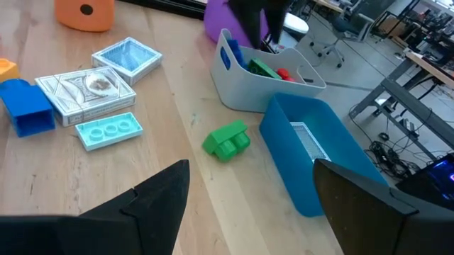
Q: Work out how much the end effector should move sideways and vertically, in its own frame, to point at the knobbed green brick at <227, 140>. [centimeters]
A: 1.3 centimeters to the left and 6.7 centimeters down
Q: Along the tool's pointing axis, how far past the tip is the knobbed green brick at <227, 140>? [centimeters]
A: 18.3 centimeters
